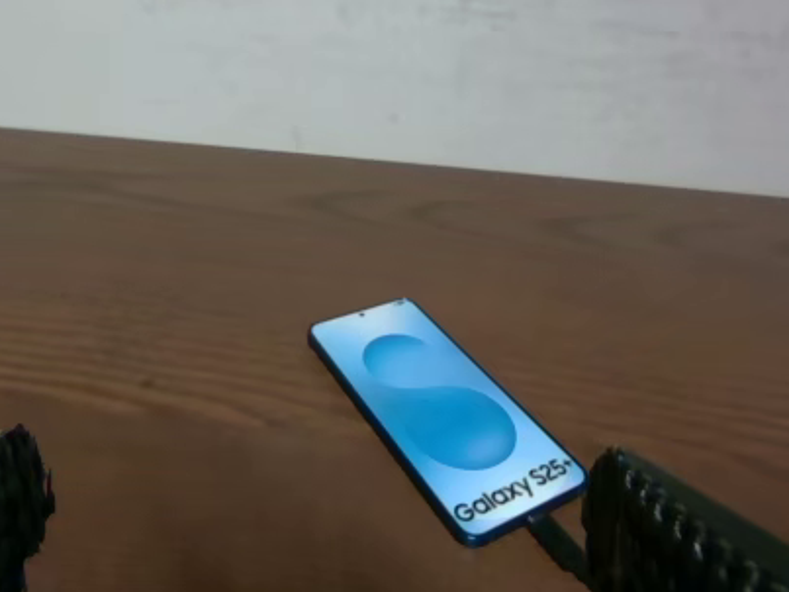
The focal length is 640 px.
How much farther forward along the gripper's axis is the phone at x=492, y=471 than the fingertips? Answer: 0.152 m
Which way is the phone at x=492, y=471 from the gripper, left or right? Answer: right
